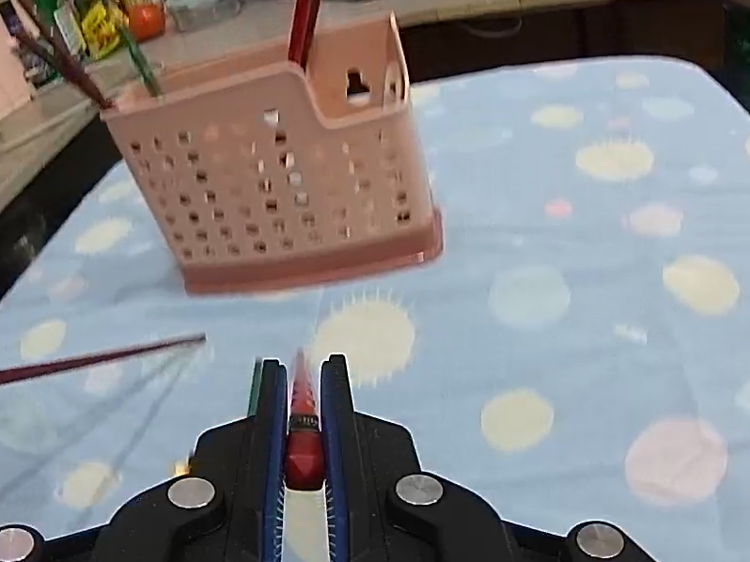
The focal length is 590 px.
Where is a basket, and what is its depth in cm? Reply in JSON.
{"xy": [278, 178], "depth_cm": 34.5}
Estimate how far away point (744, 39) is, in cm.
77.1
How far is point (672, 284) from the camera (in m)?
0.279
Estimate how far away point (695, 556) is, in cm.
16.5
